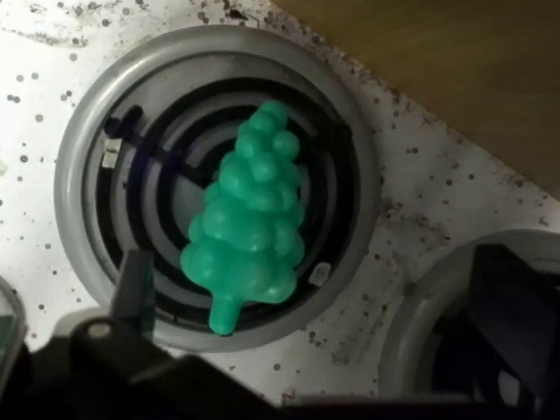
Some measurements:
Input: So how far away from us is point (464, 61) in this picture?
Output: 19.3 cm.
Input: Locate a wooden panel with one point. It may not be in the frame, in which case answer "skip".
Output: (502, 41)
